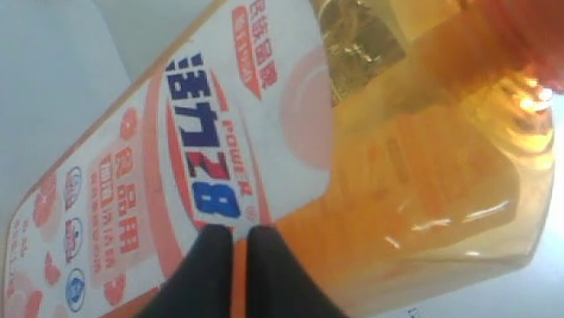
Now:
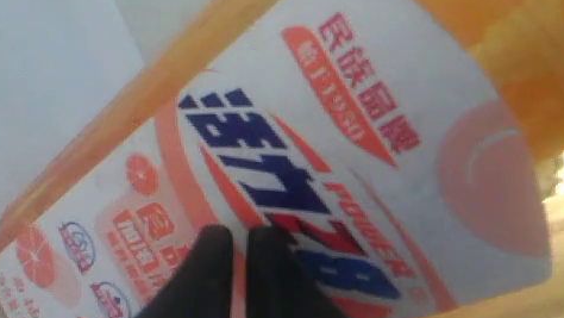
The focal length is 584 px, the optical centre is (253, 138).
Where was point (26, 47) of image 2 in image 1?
[21, 52]
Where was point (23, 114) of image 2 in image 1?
[14, 112]
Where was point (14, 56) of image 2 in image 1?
[10, 60]
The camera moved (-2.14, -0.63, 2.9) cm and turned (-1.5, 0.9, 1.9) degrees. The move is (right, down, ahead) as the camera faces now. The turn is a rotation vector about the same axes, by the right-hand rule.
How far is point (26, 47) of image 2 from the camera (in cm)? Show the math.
Same point in image 1: (21, 52)
Lens distortion: small
With the camera's turn undone = (21, 52) rotated by (1.5, -0.9, -1.9) degrees = (6, 44)
Disparity in x = 6 − 26 = -20 px
Pixels from centre = 6 − 253 = -247 px
Depth = (focal length × move right − pixels from centre × move ahead) ÷ disparity = (584 × (-2.14) − (-247) × 2.9) ÷ (-20) = (-1249.76 − (-716.3)) ÷ (-20) = -533.46 ÷ (-20) = 26.7 cm
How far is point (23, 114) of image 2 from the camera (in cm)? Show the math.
Same point in image 1: (14, 112)
Lens distortion: small
With the camera's turn undone = (14, 112) rotated by (1.5, -0.9, -1.9) degrees = (2, 105)
Disparity in x = 2 − 23 = -21 px
Pixels from centre = 2 − 253 = -251 px
Depth = (focal length × move right − pixels from centre × move ahead) ÷ disparity = (584 × (-2.14) − (-251) × 2.9) ÷ (-21) = (-1249.76 − (-727.9)) ÷ (-21) = -521.86 ÷ (-21) = 24.9 cm
